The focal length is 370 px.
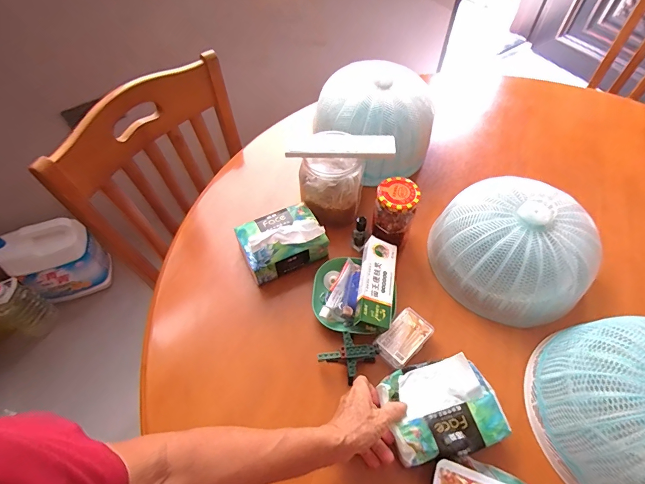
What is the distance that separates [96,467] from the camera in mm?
252

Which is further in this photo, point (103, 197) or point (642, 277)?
point (103, 197)

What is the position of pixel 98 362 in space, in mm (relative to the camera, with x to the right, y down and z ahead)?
(-908, 485, 1473)

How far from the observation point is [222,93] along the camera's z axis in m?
0.82

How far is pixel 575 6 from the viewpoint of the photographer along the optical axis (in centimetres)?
206.9

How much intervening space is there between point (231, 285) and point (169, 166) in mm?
385

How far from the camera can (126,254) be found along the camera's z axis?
2.618ft

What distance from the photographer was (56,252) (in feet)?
4.00

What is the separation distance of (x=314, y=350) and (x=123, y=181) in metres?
0.52

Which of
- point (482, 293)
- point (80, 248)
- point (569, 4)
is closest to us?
point (482, 293)

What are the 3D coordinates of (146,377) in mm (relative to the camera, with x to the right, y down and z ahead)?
(-262, 201, 544)

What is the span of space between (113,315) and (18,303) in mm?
317

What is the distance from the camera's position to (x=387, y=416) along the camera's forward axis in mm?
450

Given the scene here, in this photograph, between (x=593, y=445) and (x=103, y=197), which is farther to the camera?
(x=103, y=197)

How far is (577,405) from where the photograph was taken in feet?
1.47

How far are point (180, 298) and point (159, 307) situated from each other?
1.43 inches

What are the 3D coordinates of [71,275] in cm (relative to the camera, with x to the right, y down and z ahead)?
(-88.9, 11.9, 128.7)

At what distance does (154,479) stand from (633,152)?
1.02 metres

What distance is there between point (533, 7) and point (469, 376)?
8.455ft

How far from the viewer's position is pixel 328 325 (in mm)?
568

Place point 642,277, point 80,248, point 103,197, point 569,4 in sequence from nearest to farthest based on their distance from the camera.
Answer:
point 642,277 → point 103,197 → point 80,248 → point 569,4

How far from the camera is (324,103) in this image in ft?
2.34

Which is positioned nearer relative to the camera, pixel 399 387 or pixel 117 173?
pixel 399 387
